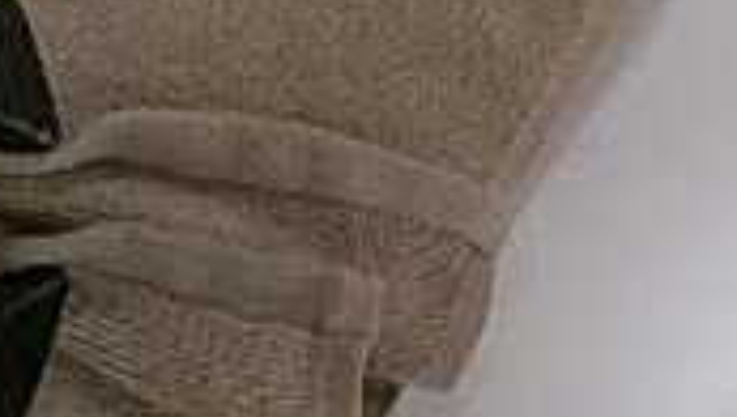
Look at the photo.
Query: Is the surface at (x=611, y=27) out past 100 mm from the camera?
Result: yes
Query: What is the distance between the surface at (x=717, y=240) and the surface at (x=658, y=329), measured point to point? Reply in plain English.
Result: Best guess: 39 mm.
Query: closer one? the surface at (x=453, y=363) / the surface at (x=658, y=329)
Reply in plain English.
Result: Looks like the surface at (x=453, y=363).
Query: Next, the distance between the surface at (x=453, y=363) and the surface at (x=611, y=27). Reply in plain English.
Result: Looks like 116 mm.
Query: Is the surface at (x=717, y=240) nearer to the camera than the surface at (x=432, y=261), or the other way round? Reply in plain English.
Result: The surface at (x=432, y=261), by the look of it.
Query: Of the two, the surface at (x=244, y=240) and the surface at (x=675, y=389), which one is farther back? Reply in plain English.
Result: The surface at (x=675, y=389) is more distant.
